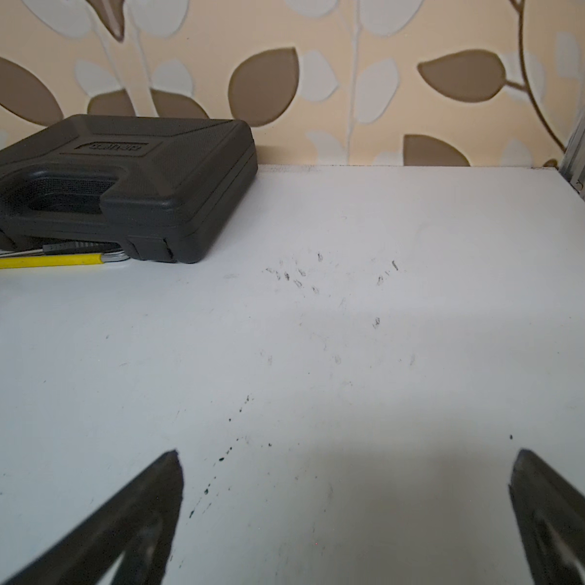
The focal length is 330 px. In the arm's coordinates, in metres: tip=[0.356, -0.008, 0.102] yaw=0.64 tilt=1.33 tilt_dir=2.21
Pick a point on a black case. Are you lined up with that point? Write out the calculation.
Black case: at (144, 184)
Going straight down, the gripper lands at: (344, 559)
Gap right in the image ≈ -0.169 m
Gap up in the image ≈ 0.220 m
Image right, in the arm's axes = (cos(yaw), sin(yaw)) = (cos(0.64), sin(0.64)) = (0.802, 0.597)
Image up, in the arm's axes = (-sin(yaw), cos(yaw)) = (-0.597, 0.802)
Move = gap right × image right + gap up × image up = -0.169 × (0.802, 0.597) + 0.220 × (-0.597, 0.802) = (-0.267, 0.076) m
Target = tip + move = (0.356, -0.008) + (-0.267, 0.076) = (0.089, 0.068) m
Length of the move = √((-0.267)² + 0.076²) = 0.278 m
Lined up (within 0.02 m)? 0.278 ≥ 0.02, so no
